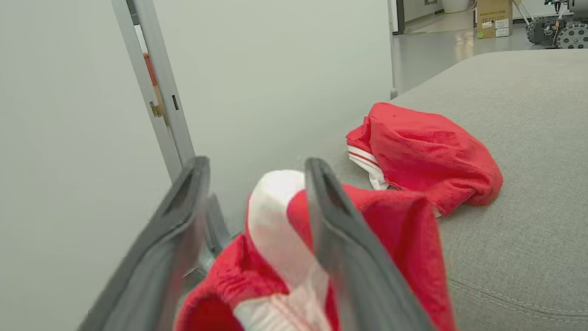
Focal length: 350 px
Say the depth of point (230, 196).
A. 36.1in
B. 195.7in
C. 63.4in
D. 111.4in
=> A
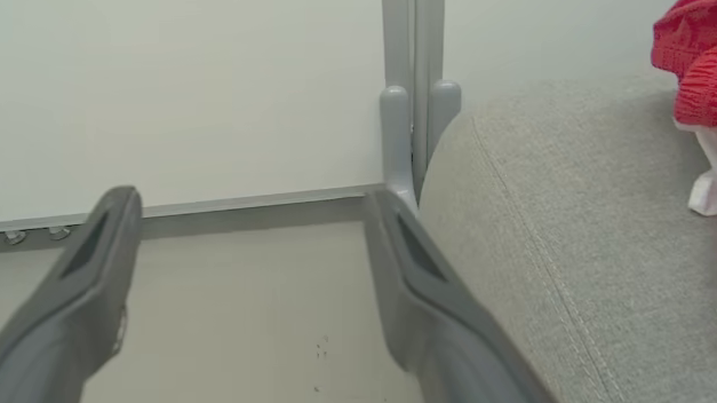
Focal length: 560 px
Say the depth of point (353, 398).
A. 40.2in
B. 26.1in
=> B
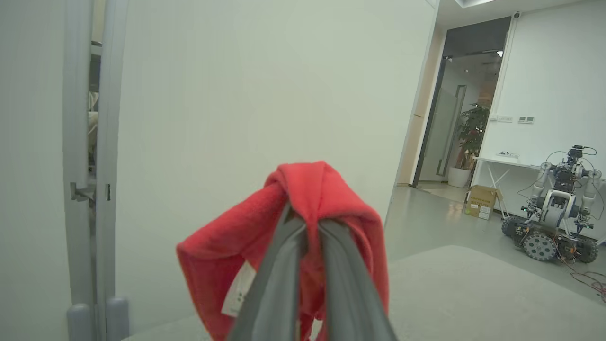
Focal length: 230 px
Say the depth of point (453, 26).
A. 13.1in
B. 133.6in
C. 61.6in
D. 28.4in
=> B
